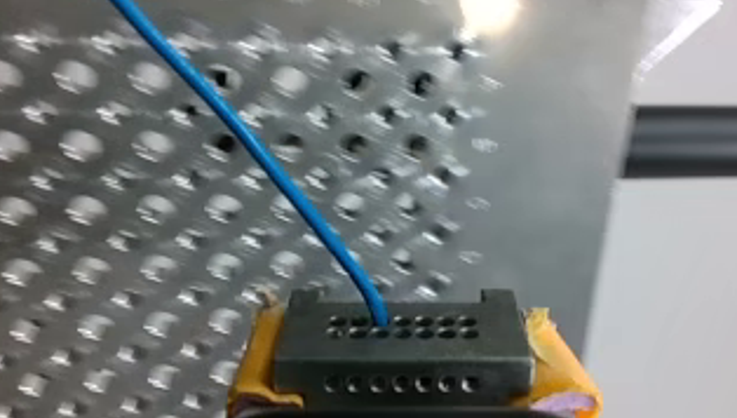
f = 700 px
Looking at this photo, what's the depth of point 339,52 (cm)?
21.4 cm

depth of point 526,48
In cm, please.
22.2 cm

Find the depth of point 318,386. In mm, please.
112 mm

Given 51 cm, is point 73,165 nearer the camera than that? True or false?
True

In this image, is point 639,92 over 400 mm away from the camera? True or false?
False

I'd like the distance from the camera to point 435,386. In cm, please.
11.0 cm

